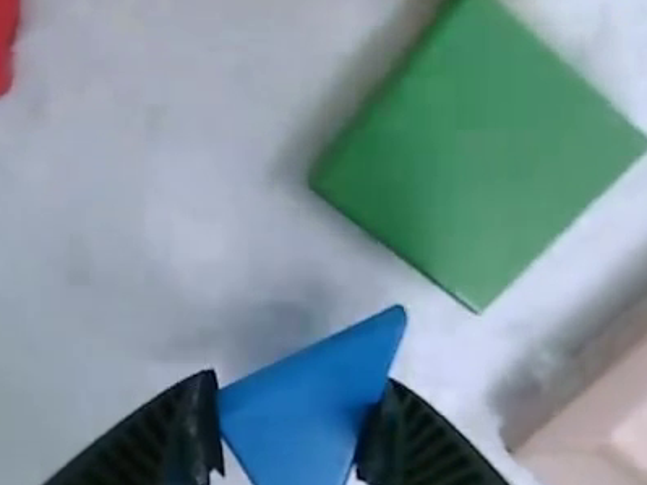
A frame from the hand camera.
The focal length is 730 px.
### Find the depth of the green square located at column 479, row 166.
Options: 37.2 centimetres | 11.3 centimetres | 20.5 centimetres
11.3 centimetres

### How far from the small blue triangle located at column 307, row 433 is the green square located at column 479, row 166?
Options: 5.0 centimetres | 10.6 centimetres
5.0 centimetres

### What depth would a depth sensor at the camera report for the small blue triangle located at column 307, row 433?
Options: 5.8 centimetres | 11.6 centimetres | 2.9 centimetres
11.6 centimetres

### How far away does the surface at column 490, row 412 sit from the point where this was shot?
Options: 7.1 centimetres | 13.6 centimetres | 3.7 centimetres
13.6 centimetres

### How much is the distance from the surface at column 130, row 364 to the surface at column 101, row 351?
0.6 centimetres

